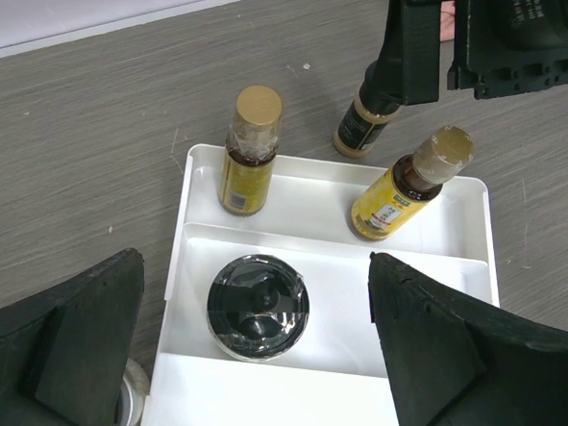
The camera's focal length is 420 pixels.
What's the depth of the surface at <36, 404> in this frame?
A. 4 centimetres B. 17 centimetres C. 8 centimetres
C
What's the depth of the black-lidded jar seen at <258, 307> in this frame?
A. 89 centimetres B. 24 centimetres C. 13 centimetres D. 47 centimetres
B
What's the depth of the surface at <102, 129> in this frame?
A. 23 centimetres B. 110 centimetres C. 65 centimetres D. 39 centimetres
D
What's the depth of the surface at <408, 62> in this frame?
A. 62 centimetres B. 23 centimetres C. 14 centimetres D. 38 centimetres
B
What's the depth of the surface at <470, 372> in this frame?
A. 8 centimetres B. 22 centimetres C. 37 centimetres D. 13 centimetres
A
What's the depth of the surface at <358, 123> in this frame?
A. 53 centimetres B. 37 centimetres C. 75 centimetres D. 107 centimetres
B
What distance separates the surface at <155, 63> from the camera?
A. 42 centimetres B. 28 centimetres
A
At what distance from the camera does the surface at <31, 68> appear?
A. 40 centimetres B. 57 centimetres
A
